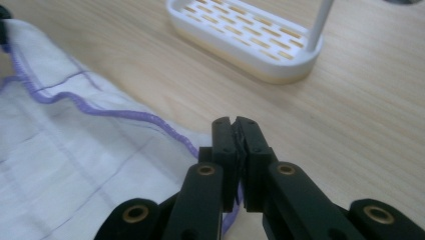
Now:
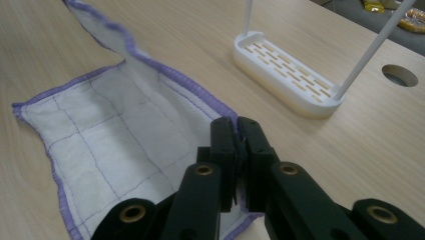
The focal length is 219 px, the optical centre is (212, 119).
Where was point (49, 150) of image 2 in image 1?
out of view
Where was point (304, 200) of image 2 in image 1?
on the gripper
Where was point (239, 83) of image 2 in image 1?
[184, 58]
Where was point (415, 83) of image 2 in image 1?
out of view
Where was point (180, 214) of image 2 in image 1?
on the gripper
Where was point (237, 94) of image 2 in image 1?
[182, 74]
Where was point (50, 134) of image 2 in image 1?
out of view
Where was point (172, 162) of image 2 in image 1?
[108, 189]
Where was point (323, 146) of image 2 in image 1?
[302, 119]
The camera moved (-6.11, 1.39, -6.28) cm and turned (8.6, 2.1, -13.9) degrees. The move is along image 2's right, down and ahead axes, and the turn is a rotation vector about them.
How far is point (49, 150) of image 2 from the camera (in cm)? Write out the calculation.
Same point in image 1: out of view, so can't triangulate
Estimated depth ~ 22.1 cm
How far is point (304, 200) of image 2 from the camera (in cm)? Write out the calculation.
Same point in image 1: it moves with the camera, so can't triangulate
Estimated depth ~ 5.5 cm
